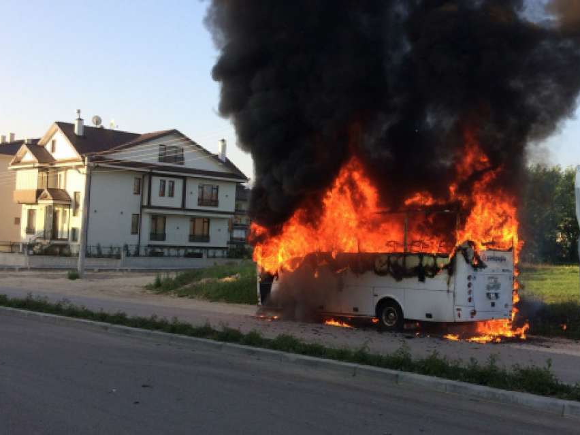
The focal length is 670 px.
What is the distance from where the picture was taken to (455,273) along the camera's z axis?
13.4 meters

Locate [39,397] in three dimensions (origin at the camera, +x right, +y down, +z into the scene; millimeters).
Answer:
(-2650, 1916, 7276)

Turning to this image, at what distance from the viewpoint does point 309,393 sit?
8.10 meters

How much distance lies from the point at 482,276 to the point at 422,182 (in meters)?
2.98

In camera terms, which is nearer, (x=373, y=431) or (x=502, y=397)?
(x=373, y=431)

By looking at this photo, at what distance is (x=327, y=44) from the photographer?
1587cm

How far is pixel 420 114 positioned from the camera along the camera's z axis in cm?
1526

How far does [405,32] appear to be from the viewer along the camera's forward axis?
15.6 meters

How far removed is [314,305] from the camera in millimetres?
15932

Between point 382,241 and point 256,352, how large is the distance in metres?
5.84

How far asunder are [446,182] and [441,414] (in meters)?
8.86

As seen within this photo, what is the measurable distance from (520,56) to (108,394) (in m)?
11.4

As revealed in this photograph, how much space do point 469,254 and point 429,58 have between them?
439 centimetres

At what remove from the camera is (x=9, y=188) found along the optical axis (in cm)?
5773

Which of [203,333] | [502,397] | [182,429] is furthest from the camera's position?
[203,333]

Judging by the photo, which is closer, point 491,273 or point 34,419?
point 34,419

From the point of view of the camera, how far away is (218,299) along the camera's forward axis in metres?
21.9

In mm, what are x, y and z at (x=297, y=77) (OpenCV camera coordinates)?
(174, -3343, 15943)

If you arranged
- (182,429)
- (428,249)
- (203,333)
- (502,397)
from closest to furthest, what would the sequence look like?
(182,429) < (502,397) < (203,333) < (428,249)

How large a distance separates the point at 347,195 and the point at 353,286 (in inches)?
90.6

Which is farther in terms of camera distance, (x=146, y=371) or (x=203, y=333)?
(x=203, y=333)

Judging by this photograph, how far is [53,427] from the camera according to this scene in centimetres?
611

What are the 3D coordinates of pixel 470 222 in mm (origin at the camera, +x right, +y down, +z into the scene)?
(4033, 106, 14696)
